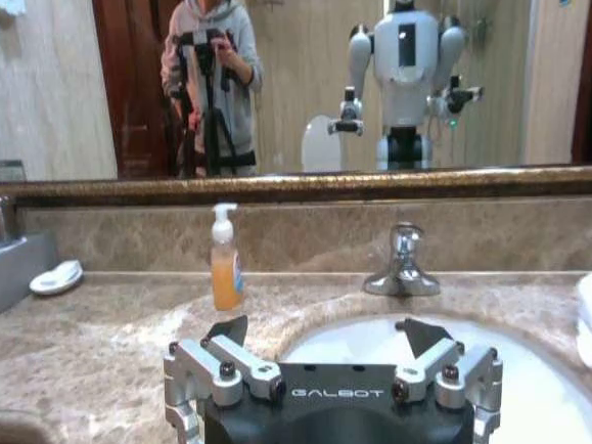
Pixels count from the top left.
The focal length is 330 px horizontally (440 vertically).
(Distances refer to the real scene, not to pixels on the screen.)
measured distance the point at (199, 133) to the point at (38, 282): 1.0 meters
the point at (38, 282) depth (from camera): 0.7 meters
the point at (128, 133) camera depth: 1.7 meters
the point at (303, 102) distance from viewpoint: 2.6 meters
the point at (514, 99) camera depth: 1.9 meters
depth to the point at (199, 133): 1.5 meters
straight-line distance the point at (285, 324) to the point at (128, 133): 1.5 meters
